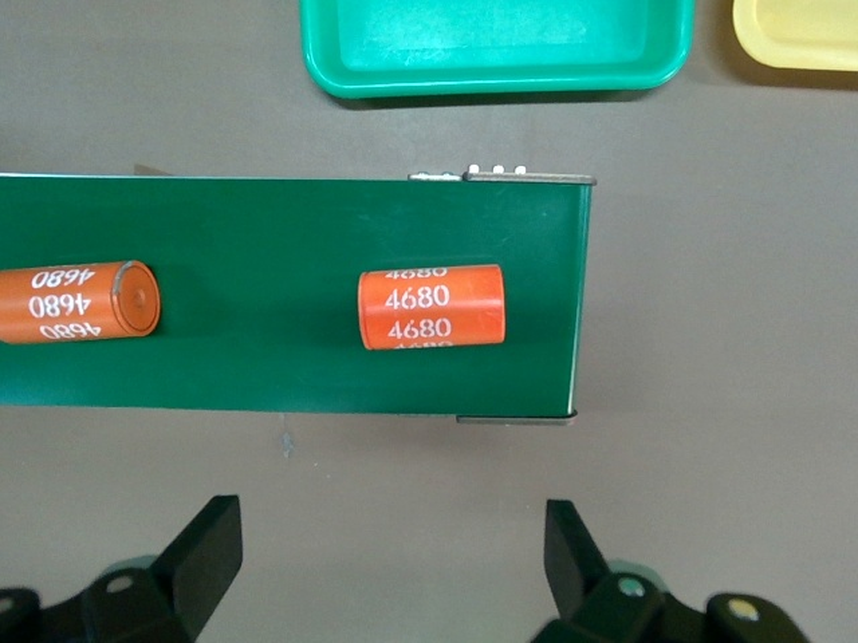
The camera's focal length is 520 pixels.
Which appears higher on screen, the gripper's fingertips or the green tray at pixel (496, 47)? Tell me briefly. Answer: The green tray at pixel (496, 47) is higher in the picture.
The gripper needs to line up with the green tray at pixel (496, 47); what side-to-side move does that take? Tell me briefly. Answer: Should be 5.7 centimeters right.
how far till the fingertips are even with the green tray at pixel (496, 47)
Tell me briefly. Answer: 21.7 centimeters more.
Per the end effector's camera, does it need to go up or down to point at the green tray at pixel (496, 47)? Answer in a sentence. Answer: Go up to aim at the green tray at pixel (496, 47).
